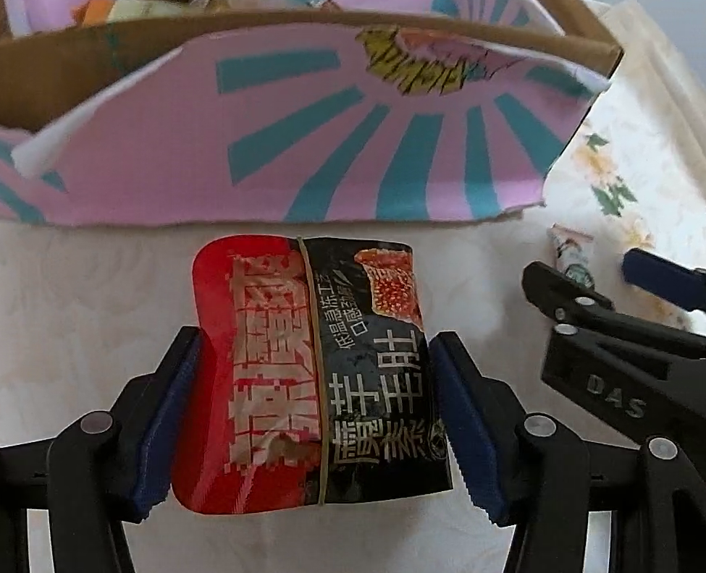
Would you say the spot at pixel (187, 396) is behind the spot at pixel (4, 124), depth-wise, from the camera's view? Return JSON. -> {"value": false}
Depth to the spot at pixel (597, 208), please. [cm] Return JSON. -> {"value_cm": 22.8}
How far from the camera would you say the spot at pixel (335, 71) is, in cm? Return JSON. -> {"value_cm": 12.9}
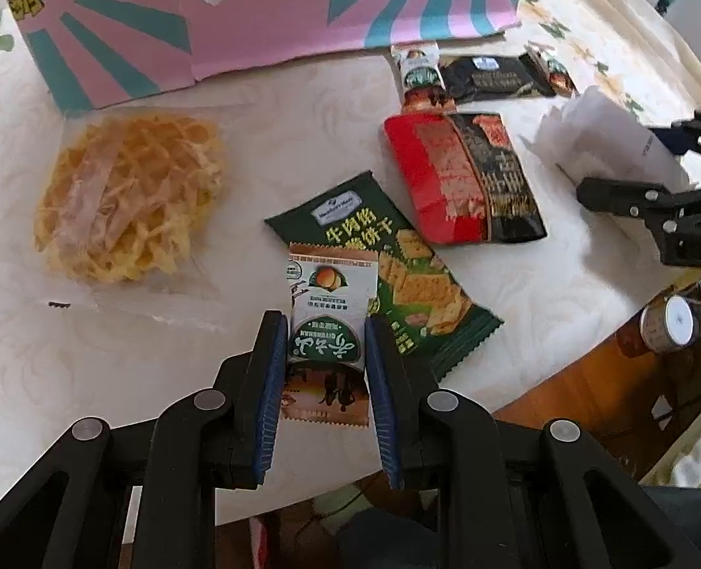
Would you say the spot at pixel (610, 19) is behind the spot at pixel (295, 136), depth-wise, from the camera's view? Return JSON. -> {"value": true}
Depth to the spot at pixel (570, 68), please. [cm] Return JSON. -> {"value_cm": 24.2}
How far from the camera would you say the spot at pixel (142, 240) is, in cm? Return JSON. -> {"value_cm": 13.4}
